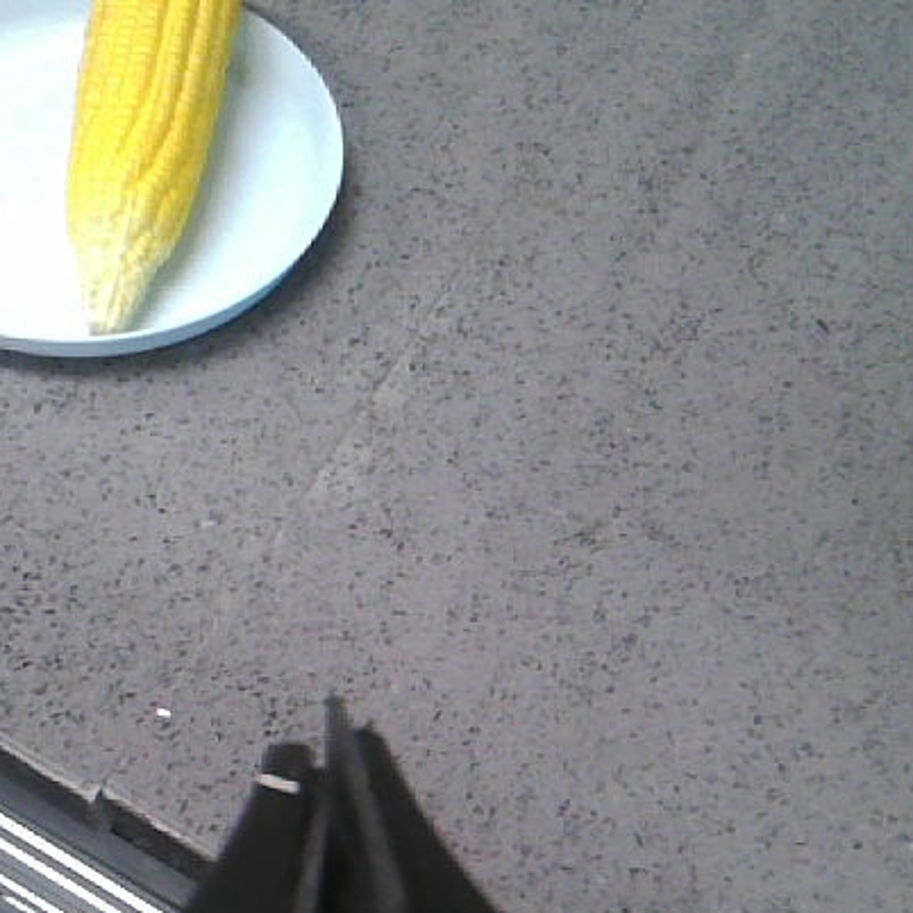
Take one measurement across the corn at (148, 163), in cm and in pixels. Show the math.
Real size ≈ 4.4 cm
Edges: (72, 148), (203, 174)
Size in pixels = √((203 − 72)² + (174 − 148)²) = 134 px
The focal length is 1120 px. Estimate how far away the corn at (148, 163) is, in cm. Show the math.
Distance = focal length × real size ÷ size in pixels = 1120 × 4.4 ÷ 134 = 36.8 cm
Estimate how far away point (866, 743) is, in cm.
32.7
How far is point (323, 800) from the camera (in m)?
0.10
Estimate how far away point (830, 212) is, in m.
0.44
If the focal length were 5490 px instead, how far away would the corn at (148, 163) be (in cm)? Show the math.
Distance = focal length × real size ÷ size in pixels = 5490 × 4.4 ÷ 134 = 180.3 cm
